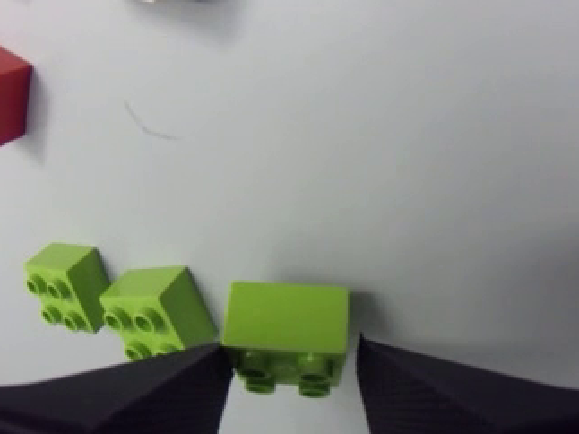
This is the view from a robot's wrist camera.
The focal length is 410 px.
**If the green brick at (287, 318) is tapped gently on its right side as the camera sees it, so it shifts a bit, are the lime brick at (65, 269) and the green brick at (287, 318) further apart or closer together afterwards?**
Closer together

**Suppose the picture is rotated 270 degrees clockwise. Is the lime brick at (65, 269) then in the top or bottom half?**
Bottom

